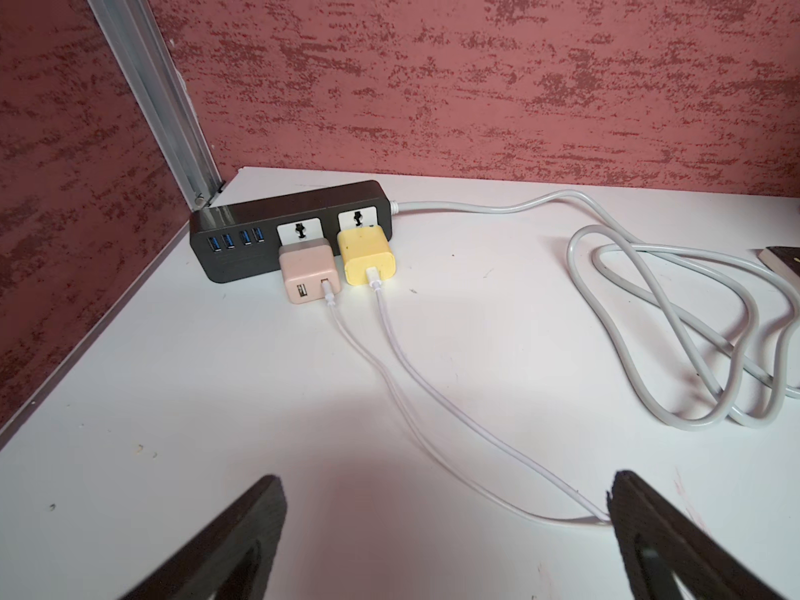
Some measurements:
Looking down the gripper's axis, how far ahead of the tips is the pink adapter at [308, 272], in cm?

About 18.3 centimetres, forward only.

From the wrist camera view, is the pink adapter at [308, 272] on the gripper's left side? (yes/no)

yes

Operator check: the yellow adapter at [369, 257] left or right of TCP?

Left, no doubt.

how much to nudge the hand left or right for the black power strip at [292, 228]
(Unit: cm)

Around 12.9 centimetres to the left.

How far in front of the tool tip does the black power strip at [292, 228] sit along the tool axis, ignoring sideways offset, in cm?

21.4 centimetres ahead.

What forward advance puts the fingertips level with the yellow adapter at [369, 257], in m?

0.205 metres ahead.

